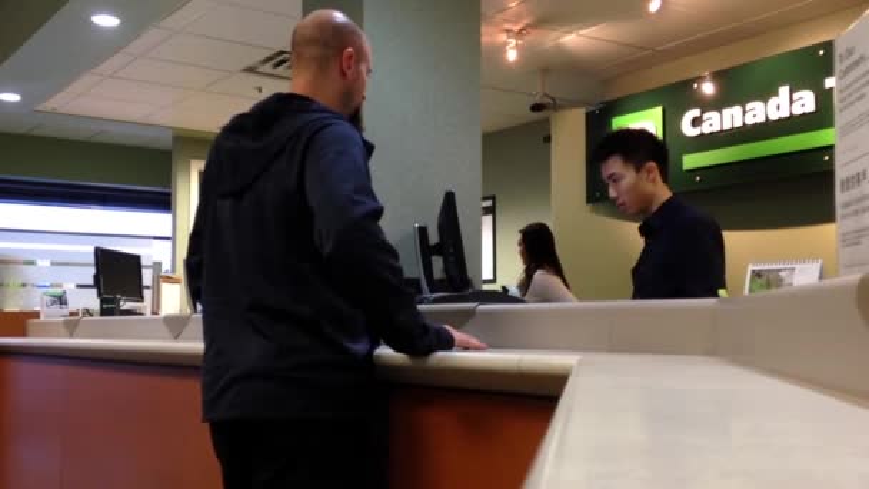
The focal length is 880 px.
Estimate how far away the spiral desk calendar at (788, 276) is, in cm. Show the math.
Opposite edges: (745, 279), (822, 274)
Physical span ≈ 36.5 cm
Span in pixels = √((822 - 745)² + (279 - 274)²) = 77 px
Depth = focal length × physical span / span in pixels = 880 × 36.5 / 77 = 417.1 cm
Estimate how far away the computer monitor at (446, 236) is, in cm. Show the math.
Opposite edges: (444, 192), (464, 292)
Physical span ≈ 30.1 cm
Span in pixels = √((464 - 444)² + (292 - 192)²) = 102 px
Depth = focal length × physical span / span in pixels = 880 × 30.1 / 102 = 259.7 cm
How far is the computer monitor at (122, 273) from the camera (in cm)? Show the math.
Opposite edges: (119, 250), (119, 298)
Physical span ≈ 27.0 cm
Span in pixels = 298 - 250 = 48 px
Depth = focal length × physical span / span in pixels = 880 × 27.0 / 48 = 495.0 cm
